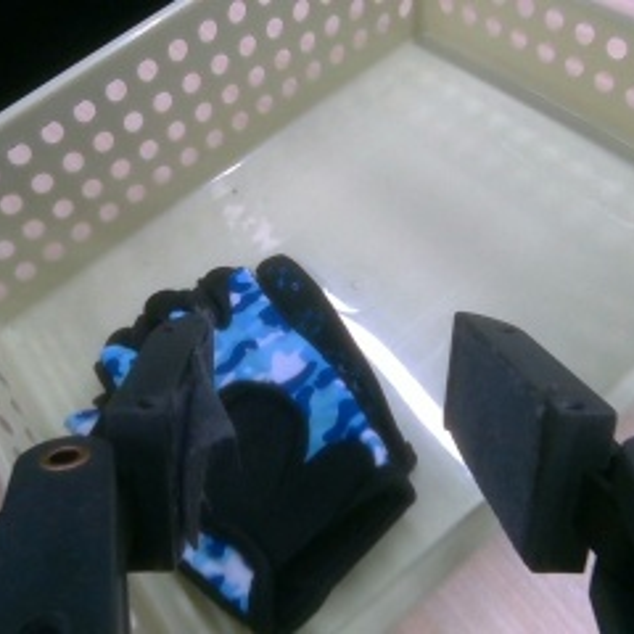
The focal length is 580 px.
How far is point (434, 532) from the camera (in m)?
0.189
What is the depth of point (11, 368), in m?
0.247
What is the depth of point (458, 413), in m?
0.100
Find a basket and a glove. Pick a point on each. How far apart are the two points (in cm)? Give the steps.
Basket: pixel (542, 165), depth ~ 25.0 cm
Glove: pixel (310, 495), depth ~ 17.4 cm
Gap across the image ~ 16.0 cm
Depth gap = 25.0 - 17.4 = 7.6 cm
Distance = sqrt(gap across the image**2 + depth gap**2) = sqrt(16.0**2 + 7.6**2) = 17.7 cm
